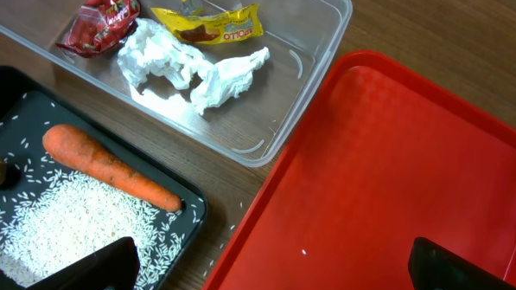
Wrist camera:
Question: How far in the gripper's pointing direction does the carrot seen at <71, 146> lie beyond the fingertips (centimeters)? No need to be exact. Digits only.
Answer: 18

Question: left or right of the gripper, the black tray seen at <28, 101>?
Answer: left

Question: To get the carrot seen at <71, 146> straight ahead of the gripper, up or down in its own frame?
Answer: down

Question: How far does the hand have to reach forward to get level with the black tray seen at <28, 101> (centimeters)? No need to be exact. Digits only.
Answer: 24

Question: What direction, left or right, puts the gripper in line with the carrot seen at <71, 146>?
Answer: left

